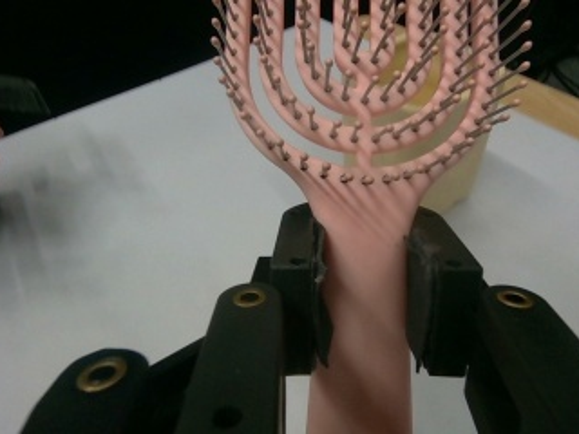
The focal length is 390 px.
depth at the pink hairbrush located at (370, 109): 8.4cm.
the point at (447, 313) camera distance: 7.2cm.
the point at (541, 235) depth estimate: 27.7cm.
